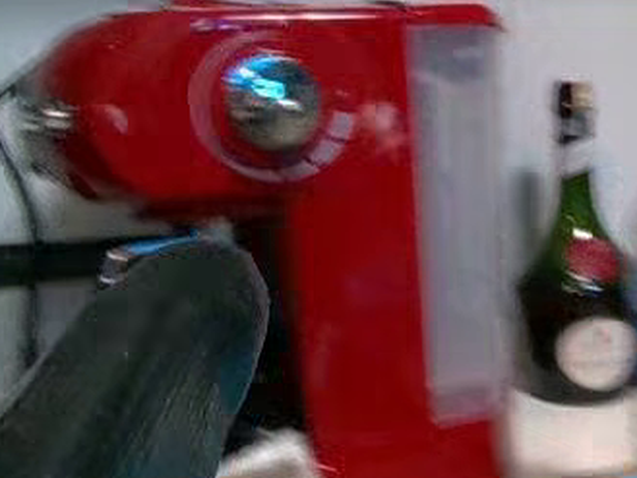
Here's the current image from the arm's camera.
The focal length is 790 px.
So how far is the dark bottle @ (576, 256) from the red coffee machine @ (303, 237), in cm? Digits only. 24.4
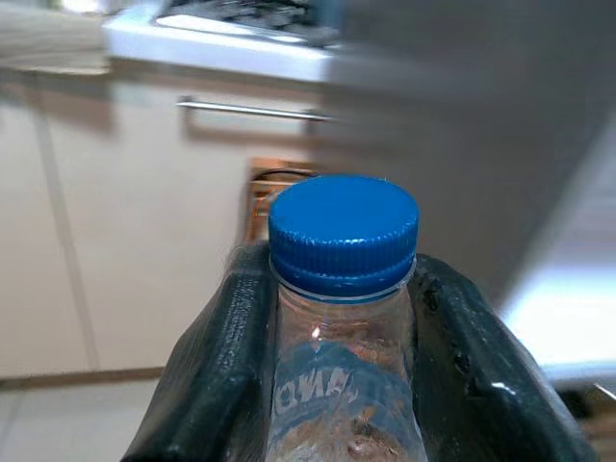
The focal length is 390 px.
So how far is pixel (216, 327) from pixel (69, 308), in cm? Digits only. 81.0
